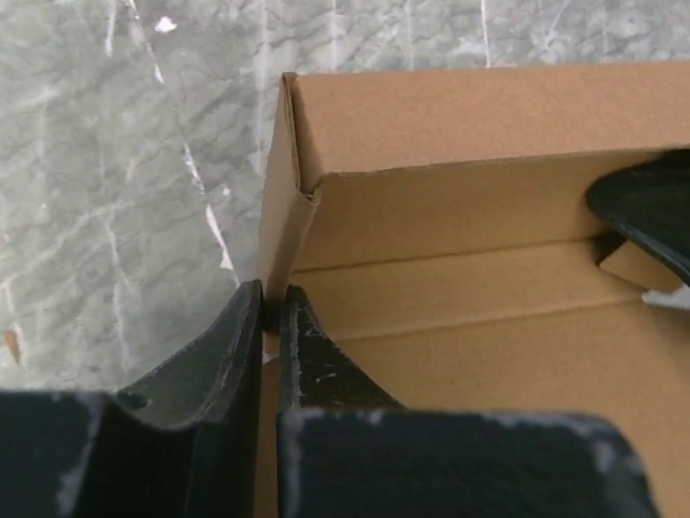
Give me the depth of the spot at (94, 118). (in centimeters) 17.8 centimeters
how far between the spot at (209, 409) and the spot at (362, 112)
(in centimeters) 5.7 centimeters
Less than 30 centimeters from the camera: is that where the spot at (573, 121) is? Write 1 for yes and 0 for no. 1
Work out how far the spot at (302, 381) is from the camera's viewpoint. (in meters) 0.085 meters
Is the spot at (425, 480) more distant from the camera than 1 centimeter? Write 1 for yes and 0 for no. 1
